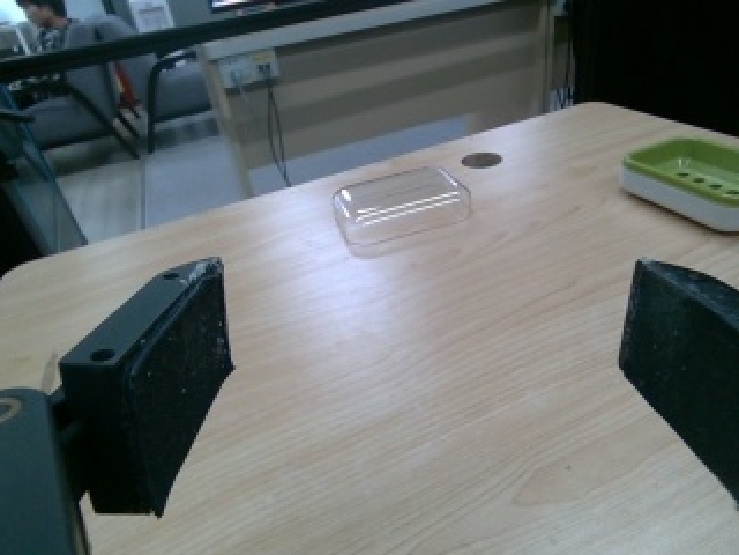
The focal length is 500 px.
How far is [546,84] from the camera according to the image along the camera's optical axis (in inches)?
63.50

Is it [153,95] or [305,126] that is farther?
[153,95]

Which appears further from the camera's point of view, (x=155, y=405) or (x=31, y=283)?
(x=31, y=283)

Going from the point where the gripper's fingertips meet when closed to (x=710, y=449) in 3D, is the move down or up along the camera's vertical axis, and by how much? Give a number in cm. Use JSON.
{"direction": "down", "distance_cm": 2.7}

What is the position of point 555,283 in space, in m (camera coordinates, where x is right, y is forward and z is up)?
(0.144, 0.387, -0.004)

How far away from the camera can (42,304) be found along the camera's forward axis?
48.6cm

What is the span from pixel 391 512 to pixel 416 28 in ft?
4.79

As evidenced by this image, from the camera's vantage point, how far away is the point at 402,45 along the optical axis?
1.46m

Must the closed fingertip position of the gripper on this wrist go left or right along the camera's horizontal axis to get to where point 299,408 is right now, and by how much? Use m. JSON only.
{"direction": "left", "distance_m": 0.056}

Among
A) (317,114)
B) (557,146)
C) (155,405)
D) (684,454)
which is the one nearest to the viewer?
(155,405)

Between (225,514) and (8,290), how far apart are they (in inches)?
16.05

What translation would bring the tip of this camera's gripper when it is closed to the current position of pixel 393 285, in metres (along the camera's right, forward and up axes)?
(0.009, 0.306, -0.005)

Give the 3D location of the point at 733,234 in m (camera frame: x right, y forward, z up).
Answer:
(0.295, 0.400, 0.035)

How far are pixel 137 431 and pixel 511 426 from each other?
25.5cm

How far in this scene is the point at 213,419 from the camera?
0.33 m

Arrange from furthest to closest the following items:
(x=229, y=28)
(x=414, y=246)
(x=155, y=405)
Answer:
(x=229, y=28)
(x=414, y=246)
(x=155, y=405)

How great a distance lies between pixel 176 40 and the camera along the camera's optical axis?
3.332 ft

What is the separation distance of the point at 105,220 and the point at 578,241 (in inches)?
89.33

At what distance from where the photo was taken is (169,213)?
2.18m

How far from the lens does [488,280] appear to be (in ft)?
1.32

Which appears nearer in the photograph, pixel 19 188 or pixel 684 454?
pixel 684 454

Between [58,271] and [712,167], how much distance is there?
26.37 inches

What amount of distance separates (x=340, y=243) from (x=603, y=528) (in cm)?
32.8

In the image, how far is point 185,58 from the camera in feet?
8.81

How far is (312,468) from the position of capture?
0.934ft

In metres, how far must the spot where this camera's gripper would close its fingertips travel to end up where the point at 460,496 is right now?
0.18

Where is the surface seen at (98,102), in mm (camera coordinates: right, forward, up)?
(-1431, 2642, 920)
